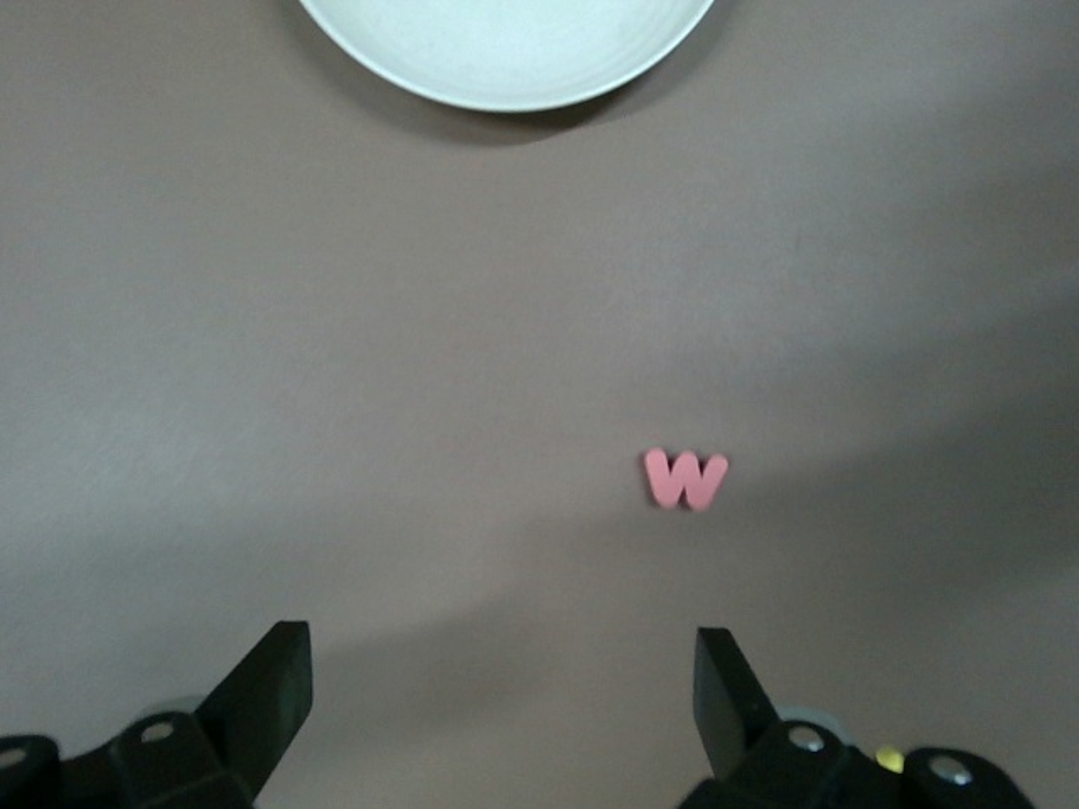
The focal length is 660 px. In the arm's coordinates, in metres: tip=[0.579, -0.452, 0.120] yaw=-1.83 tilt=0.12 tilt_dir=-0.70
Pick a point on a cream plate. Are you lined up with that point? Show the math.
Cream plate: pixel (477, 54)
Going straight down, the gripper lands at: (508, 557)
Gap right in the image ≈ -0.010 m
Gap up in the image ≈ 0.220 m
Image right, in the arm's axes = (cos(yaw), sin(yaw)) = (cos(-1.83), sin(-1.83)) = (-0.256, -0.967)
Image up, in the arm's axes = (-sin(yaw), cos(yaw)) = (0.967, -0.256)
Move = gap right × image right + gap up × image up = -0.010 × (-0.256, -0.967) + 0.220 × (0.967, -0.256) = (0.215, -0.047) m
Goal = tip + move = (0.579, -0.452) + (0.215, -0.047) = (0.794, -0.499) m
Distance to move = √(0.215² + (-0.047)²) = 0.220 m
Lined up (within 0.02 m)? 0.220 ≥ 0.02, so no
